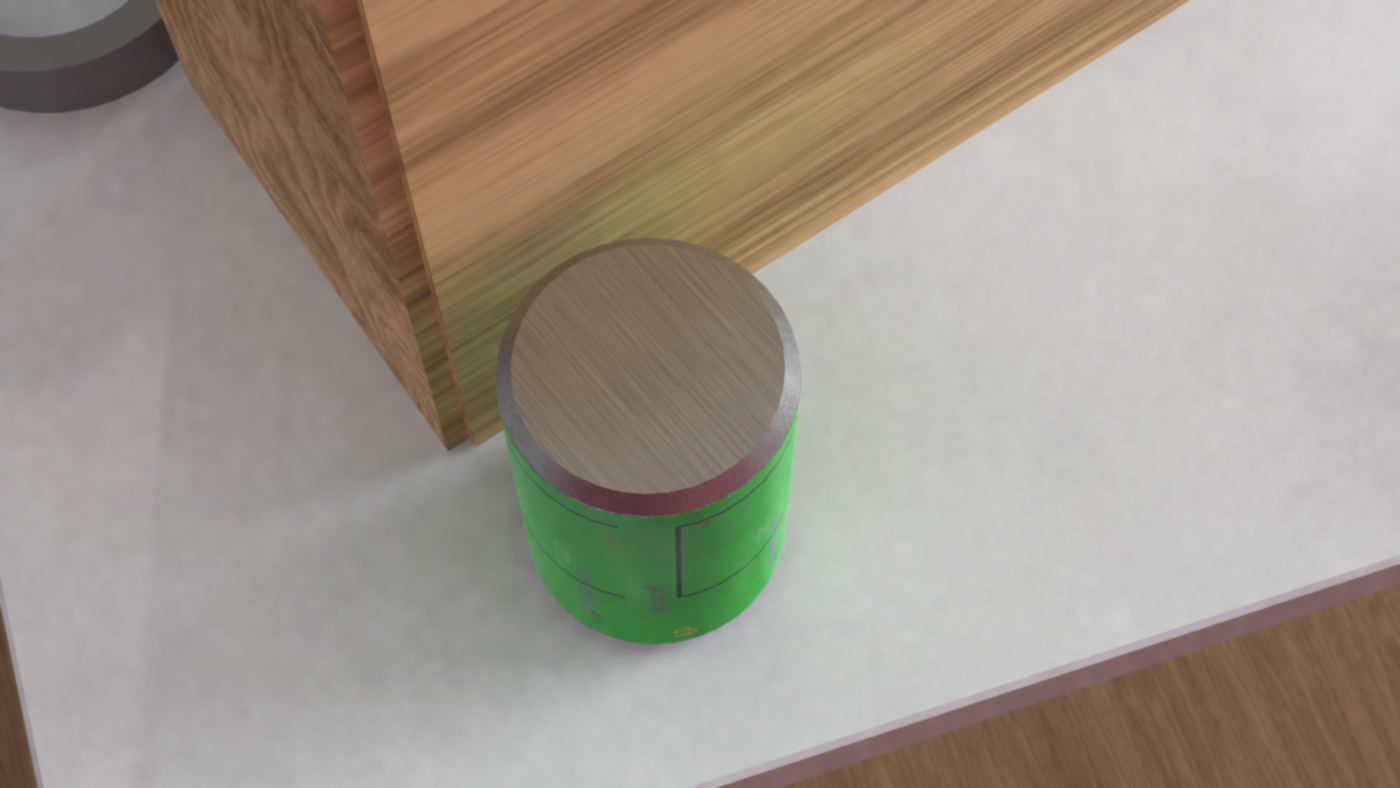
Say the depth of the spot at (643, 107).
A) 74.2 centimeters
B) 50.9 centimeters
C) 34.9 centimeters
B) 50.9 centimeters
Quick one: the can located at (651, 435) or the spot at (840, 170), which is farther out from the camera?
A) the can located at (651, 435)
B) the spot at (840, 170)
B) the spot at (840, 170)
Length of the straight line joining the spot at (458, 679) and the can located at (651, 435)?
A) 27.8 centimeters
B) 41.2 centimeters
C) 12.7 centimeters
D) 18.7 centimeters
C) 12.7 centimeters
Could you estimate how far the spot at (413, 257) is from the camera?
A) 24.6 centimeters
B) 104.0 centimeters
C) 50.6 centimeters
C) 50.6 centimeters
